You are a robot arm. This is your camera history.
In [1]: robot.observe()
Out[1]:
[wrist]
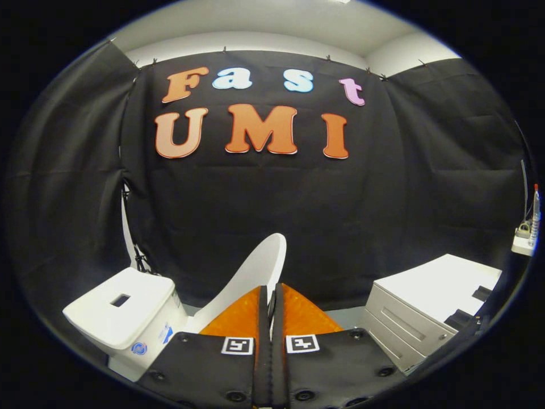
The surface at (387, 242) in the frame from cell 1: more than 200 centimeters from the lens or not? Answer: Nope.
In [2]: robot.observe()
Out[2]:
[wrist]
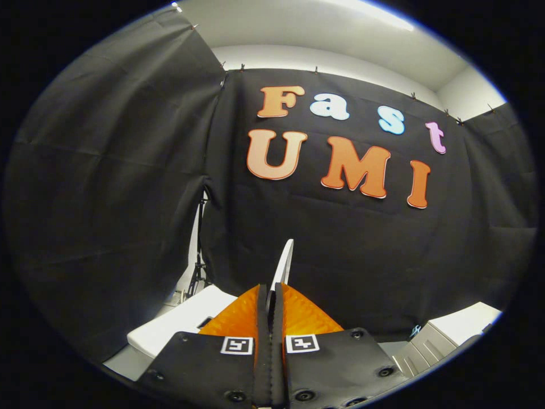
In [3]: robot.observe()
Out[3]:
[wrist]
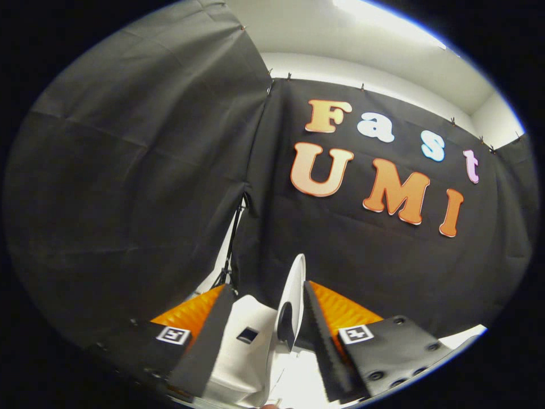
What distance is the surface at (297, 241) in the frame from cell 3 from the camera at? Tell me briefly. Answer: Estimated at 114.5 centimeters.
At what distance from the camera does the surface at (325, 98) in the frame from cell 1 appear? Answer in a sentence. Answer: It's about 97.3 centimeters away.
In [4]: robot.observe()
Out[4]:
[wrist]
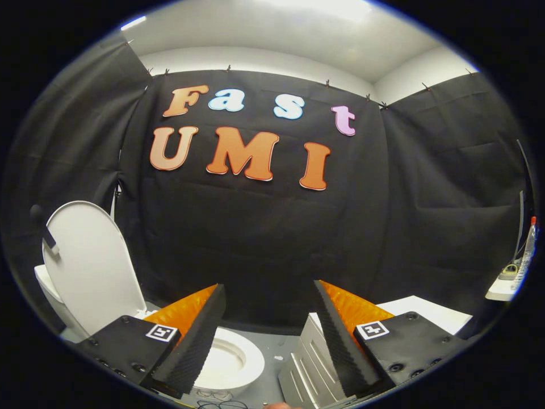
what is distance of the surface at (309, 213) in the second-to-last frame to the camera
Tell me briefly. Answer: Looks like 111.9 centimeters.
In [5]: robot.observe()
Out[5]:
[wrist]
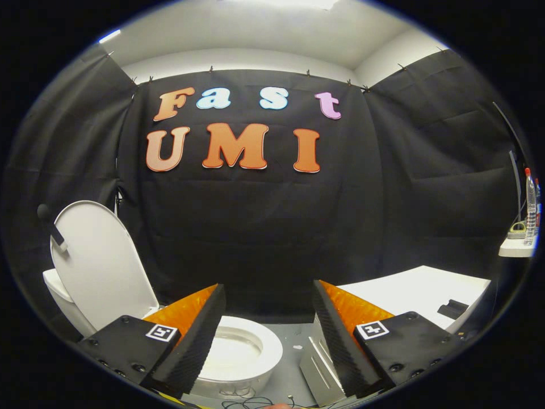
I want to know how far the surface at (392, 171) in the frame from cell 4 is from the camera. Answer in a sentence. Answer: It's 116.3 centimeters away.
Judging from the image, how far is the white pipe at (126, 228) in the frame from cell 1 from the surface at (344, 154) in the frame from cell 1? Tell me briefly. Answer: Close to 178.2 centimeters.
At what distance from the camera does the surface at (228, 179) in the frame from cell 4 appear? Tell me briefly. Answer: Roughly 108.7 centimeters from the viewpoint.
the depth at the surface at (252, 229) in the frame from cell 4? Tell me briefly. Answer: 109.4 centimeters.
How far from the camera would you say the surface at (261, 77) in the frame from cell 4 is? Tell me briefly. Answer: Around 109.2 centimeters.
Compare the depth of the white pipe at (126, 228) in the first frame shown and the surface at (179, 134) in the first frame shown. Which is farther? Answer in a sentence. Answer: The white pipe at (126, 228) in the first frame shown is the more distant one.
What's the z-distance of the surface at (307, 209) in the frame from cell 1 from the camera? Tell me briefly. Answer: 108.1 centimeters from the camera.
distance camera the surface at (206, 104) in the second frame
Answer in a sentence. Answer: The depth is 100.1 centimeters.
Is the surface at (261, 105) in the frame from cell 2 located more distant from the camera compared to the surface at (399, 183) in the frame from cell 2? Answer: Yep.
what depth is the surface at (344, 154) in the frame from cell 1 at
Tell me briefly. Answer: Somewhere near 104.6 centimeters.
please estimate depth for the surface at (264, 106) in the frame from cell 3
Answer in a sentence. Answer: The camera is 117.5 centimeters from the surface at (264, 106) in the frame from cell 3.
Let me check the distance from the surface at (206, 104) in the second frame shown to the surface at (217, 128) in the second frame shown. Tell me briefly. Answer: roughly 22.0 centimeters
